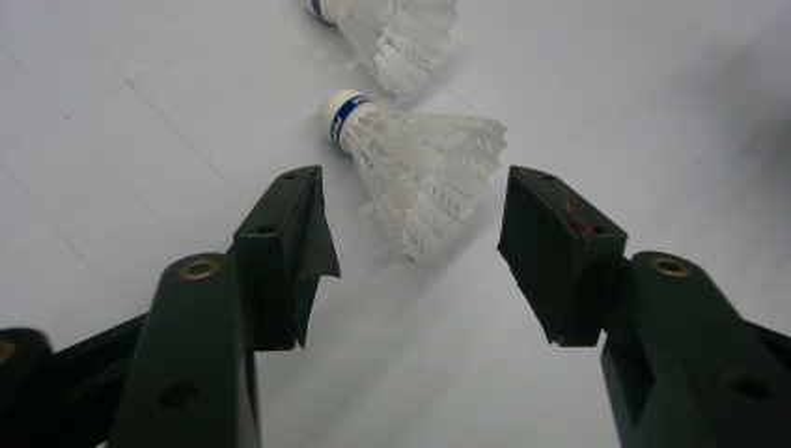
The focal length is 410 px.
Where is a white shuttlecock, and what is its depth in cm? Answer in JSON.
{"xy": [424, 155], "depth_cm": 14.0}
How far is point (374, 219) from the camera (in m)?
0.182
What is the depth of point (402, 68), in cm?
21.2
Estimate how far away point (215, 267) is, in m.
0.075
